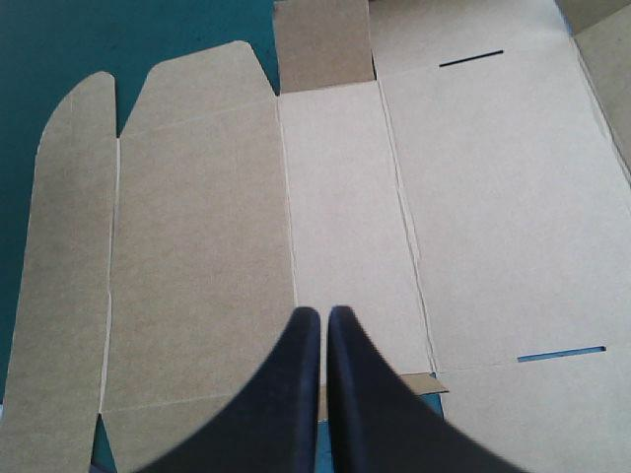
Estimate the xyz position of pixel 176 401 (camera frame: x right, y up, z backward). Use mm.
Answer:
(-113, -155, -403)

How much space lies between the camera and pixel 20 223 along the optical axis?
51.3 cm

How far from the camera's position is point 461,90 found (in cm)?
45.8

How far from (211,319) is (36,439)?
7.09 inches

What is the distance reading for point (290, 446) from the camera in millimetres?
65

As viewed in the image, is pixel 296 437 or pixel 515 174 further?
pixel 515 174

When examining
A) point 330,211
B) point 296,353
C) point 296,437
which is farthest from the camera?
point 330,211

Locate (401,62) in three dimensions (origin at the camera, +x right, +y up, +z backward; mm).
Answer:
(86, 149, -482)

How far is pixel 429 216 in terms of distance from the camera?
41.7cm

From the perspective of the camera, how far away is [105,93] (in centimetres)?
55.0

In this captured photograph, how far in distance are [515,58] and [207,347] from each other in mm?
382

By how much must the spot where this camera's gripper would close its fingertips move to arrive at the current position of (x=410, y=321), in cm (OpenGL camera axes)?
(7.5, -5.4, -26.4)

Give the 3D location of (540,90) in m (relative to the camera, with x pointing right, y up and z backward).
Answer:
(0.203, 0.111, -0.440)

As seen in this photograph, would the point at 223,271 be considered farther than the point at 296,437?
Yes

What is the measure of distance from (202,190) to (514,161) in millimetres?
286

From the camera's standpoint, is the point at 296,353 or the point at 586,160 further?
the point at 586,160

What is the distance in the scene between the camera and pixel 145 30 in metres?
0.58

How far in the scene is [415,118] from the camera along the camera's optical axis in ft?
1.49

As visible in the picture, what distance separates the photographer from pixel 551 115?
42.9 centimetres

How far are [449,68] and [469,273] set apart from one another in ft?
0.67

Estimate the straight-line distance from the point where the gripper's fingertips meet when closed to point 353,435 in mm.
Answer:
54

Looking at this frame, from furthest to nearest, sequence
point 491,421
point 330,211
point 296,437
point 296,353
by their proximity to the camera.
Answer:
point 330,211
point 491,421
point 296,353
point 296,437

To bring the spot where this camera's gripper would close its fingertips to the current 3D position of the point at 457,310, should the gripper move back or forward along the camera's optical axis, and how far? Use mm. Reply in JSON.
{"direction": "forward", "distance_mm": 261}

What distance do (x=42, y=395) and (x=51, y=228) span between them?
0.16 meters

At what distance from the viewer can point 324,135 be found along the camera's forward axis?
0.47 meters

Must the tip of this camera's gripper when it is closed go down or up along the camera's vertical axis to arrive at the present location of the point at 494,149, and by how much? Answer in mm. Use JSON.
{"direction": "up", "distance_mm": 89}

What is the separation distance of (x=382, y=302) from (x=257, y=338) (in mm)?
107
